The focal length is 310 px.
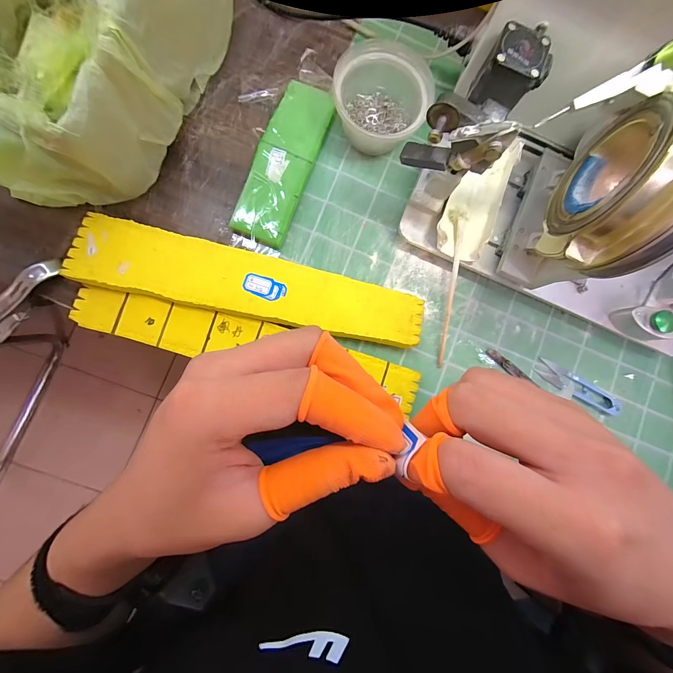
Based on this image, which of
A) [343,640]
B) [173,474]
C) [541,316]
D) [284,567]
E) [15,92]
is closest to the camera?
[173,474]

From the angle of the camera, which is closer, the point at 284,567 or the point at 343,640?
the point at 343,640

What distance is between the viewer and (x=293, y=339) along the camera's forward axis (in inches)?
5.61

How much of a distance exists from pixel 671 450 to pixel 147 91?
65.6cm

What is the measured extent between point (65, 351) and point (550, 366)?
1235mm

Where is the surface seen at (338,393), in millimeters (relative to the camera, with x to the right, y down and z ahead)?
(1, 23, 124)

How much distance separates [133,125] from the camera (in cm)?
27.2

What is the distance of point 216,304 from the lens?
302mm

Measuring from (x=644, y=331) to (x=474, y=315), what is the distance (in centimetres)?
16.5

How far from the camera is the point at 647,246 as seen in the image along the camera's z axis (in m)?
0.185

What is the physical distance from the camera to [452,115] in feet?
0.730

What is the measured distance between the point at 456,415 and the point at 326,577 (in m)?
0.174

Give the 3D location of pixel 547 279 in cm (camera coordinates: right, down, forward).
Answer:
(20.6, -5.6, 30.4)

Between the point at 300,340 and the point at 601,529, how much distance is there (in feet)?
0.415

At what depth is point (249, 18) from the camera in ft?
1.165

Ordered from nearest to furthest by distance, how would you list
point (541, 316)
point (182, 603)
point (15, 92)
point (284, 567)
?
point (182, 603) → point (284, 567) → point (15, 92) → point (541, 316)

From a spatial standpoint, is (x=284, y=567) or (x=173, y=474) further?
(x=284, y=567)

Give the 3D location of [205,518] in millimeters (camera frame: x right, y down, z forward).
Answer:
(-53, 73, 125)

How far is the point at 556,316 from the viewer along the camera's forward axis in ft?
1.168

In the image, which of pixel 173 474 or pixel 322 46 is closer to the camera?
pixel 173 474

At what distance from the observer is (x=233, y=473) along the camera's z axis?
13.0 cm

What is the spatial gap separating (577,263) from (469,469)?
19.3 cm

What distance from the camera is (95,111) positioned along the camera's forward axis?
0.243 meters
